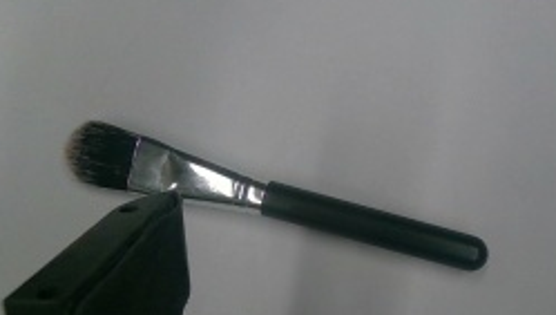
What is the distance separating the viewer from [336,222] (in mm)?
155

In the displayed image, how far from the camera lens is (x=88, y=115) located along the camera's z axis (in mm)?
182

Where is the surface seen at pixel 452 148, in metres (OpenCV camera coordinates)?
(0.061, -0.003, 0.164)

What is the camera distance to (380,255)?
0.161 m

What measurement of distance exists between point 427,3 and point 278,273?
0.364 feet

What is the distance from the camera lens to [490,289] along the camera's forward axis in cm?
15.4

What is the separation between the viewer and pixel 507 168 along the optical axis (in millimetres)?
161

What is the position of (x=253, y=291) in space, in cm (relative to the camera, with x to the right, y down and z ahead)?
(-0.8, 4.5, 16.4)

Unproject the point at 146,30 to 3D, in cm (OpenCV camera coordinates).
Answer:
(-4.6, -4.6, 18.5)

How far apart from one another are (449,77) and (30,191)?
0.497 ft

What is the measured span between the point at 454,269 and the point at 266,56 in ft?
0.326

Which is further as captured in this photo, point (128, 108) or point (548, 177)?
point (128, 108)

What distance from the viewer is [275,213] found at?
0.158 metres

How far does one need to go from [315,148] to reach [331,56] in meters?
0.034

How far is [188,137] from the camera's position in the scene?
176mm

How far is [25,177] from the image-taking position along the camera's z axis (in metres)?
0.180

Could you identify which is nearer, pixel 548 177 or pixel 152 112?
pixel 548 177

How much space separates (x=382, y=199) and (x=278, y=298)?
0.049 m

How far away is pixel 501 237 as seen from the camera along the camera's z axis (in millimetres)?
157

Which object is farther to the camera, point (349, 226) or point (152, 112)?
point (152, 112)

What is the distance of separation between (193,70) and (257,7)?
0.107ft
